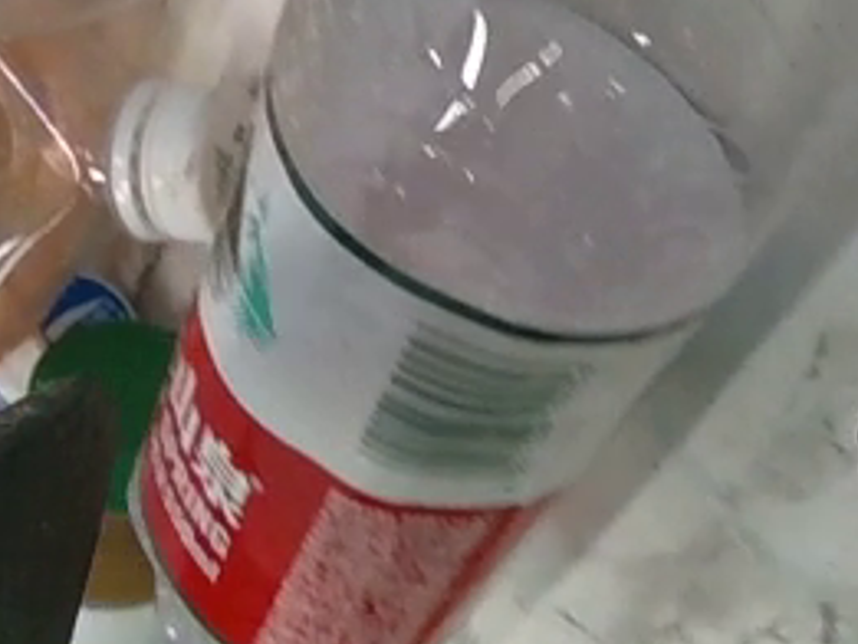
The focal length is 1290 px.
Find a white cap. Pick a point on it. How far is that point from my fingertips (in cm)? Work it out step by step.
Where the fingertips would meet: at (482, 411), depth ≈ 14.9 cm
White cap: at (162, 133), depth ≈ 23.5 cm
Forward = object depth - fingertip depth = 23.5 - 14.9 = 8.6 cm
Right of the fingertips ≈ -6.2 cm
Down from the fingertips ≈ -3.9 cm
Straight-line distance = √(forward² + right² + down²) = √(8.6² + (-6.2)² + (-3.9)²) = 11.3 cm
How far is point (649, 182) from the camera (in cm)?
14.6
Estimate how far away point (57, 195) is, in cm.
25.6
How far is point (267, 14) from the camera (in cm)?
24.4
